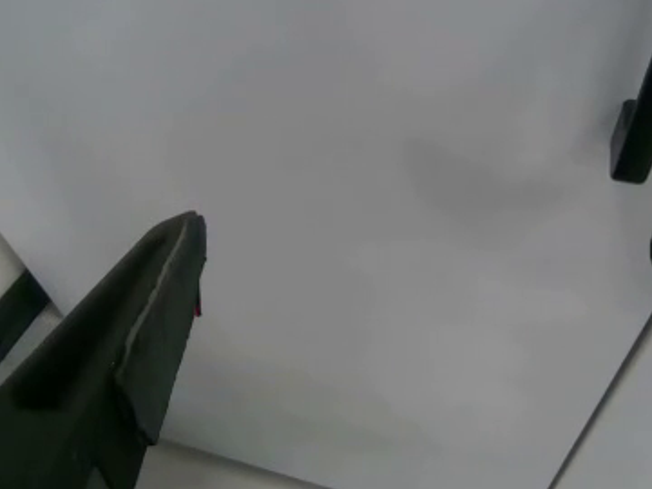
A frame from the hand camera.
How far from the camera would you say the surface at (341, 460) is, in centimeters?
About 54.6 cm.
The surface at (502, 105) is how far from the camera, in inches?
Approximately 8.3 in.
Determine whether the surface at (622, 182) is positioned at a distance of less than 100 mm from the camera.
no
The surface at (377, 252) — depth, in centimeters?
Close to 29.9 cm.
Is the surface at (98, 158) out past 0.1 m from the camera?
yes
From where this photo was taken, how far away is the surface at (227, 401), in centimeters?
About 52.9 cm from the camera.
